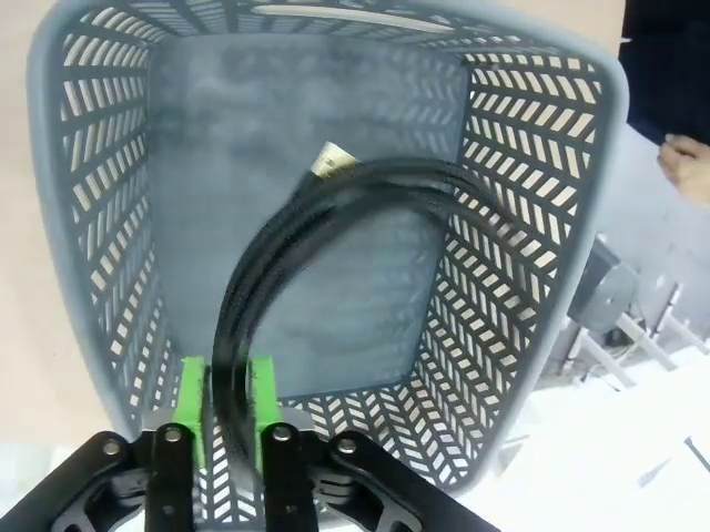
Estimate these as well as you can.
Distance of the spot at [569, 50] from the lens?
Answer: 0.129 meters
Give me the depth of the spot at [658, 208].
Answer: 1.509 meters
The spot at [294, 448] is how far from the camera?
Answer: 0.090 meters
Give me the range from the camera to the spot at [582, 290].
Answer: 1.191 meters
